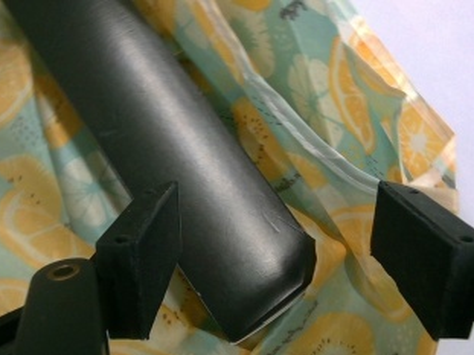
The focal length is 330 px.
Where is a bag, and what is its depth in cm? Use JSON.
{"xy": [9, 191], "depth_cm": 15.8}
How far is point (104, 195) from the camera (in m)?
0.168
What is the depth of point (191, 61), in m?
0.165
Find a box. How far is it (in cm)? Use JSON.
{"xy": [179, 151], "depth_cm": 13.5}
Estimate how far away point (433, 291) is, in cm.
7.3
